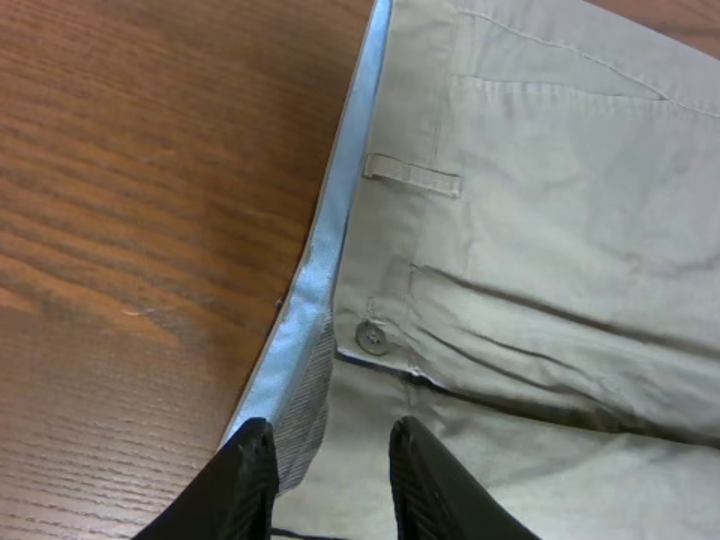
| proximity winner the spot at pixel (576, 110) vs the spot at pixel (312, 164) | The spot at pixel (312, 164). |
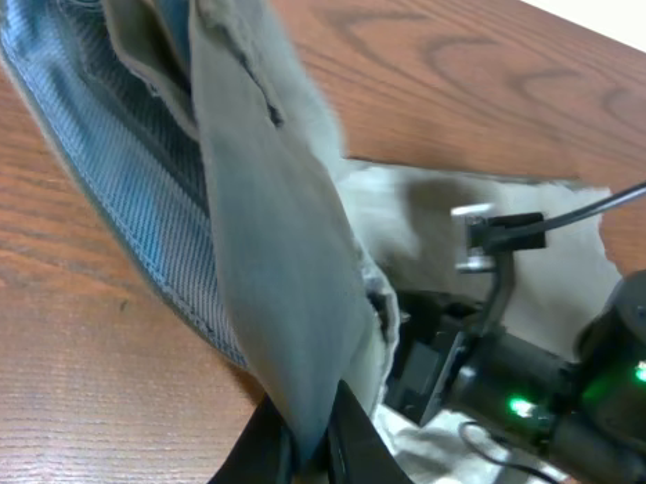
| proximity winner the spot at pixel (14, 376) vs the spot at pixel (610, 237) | The spot at pixel (14, 376). |
